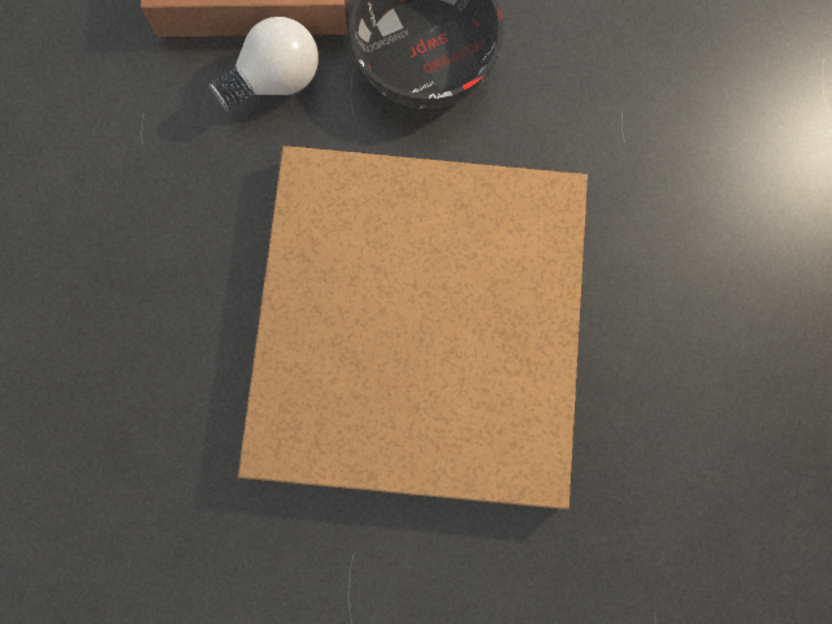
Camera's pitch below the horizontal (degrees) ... 79
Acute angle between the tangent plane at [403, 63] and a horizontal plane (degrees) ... 0
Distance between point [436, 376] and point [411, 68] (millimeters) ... 171
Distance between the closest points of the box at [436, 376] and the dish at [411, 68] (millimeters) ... 29
